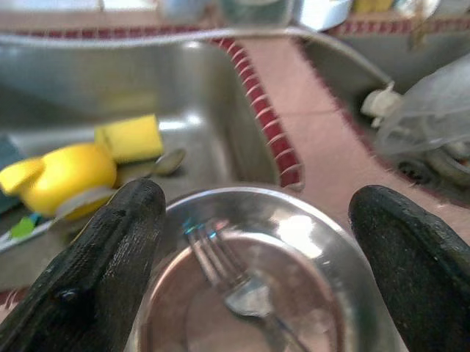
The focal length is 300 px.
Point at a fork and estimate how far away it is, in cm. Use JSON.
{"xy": [245, 292], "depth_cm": 17.1}
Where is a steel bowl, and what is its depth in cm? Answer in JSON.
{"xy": [291, 235], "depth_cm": 18.3}
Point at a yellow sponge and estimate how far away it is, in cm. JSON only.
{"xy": [133, 139], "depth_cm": 43.1}
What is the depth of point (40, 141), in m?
0.428
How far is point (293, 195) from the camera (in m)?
0.182
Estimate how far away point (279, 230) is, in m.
0.184
